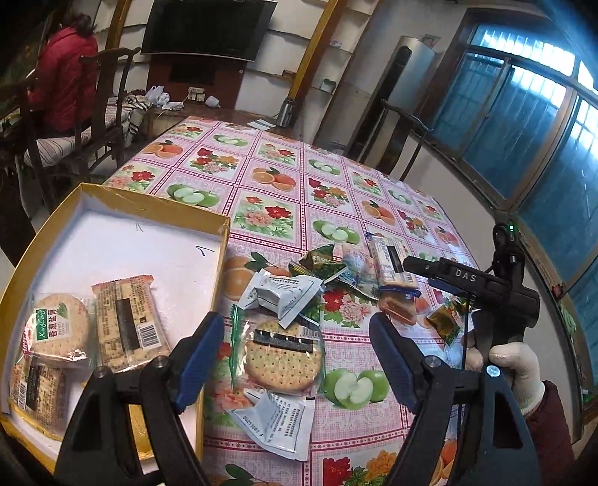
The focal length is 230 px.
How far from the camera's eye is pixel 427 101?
1.536 m

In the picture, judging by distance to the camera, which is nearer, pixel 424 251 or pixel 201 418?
pixel 201 418

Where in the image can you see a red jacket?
(67,78)

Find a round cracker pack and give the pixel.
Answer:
(56, 329)

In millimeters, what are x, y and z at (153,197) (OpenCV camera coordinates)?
(-171, -67, 233)

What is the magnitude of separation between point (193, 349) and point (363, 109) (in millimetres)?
2453

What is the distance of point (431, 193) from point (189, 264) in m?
1.731

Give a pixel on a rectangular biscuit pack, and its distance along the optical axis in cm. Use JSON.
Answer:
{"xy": [126, 325], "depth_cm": 13.8}

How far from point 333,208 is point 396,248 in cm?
14.9

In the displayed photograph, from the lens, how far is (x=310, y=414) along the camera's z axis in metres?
0.164

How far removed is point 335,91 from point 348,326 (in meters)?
2.201

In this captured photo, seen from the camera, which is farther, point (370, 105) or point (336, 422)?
point (370, 105)

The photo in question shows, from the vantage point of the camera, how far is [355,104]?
1.890m

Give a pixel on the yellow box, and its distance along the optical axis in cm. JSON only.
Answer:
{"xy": [149, 203], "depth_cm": 23.7}

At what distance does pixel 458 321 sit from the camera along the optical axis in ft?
1.114

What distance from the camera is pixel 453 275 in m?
0.182

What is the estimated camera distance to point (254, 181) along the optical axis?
406 mm

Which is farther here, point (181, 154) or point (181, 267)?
point (181, 154)

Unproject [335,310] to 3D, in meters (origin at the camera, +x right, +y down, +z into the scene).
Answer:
(0.047, 0.070, 0.274)

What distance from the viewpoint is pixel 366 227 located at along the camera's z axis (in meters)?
0.426

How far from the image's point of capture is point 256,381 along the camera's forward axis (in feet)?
0.577
